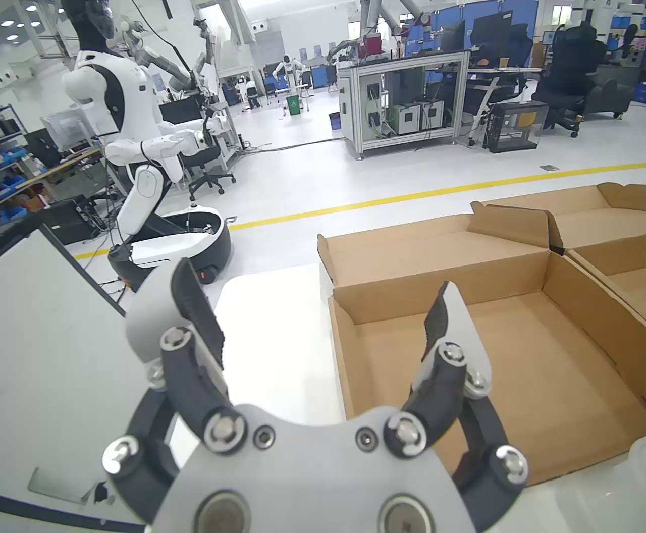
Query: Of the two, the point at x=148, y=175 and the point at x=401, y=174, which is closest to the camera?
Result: the point at x=148, y=175
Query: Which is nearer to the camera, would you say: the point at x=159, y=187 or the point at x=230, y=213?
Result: the point at x=159, y=187
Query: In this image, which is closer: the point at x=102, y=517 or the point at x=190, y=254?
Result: the point at x=102, y=517
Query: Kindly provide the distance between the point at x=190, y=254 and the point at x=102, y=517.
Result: 1.29 meters
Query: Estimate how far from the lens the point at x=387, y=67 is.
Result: 2.27 meters
